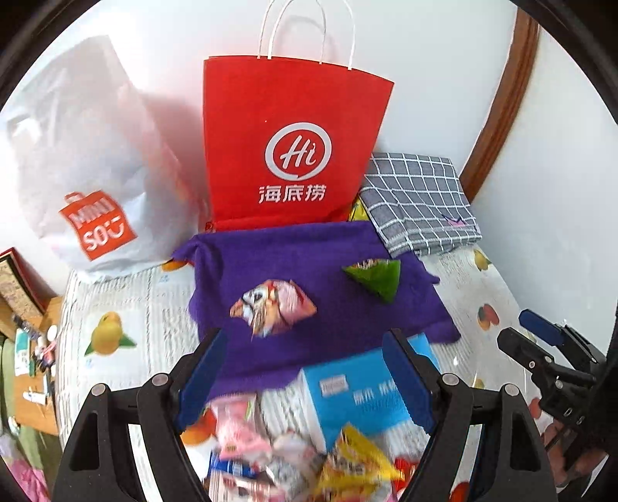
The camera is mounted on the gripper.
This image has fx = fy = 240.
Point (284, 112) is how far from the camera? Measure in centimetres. About 21.6 centimetres
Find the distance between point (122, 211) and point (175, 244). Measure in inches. About 3.9 inches
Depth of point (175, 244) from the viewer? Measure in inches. About 11.6 inches
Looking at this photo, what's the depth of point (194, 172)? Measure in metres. About 0.345 metres
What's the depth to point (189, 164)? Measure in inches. About 13.1 inches
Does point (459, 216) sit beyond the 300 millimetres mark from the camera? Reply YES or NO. YES
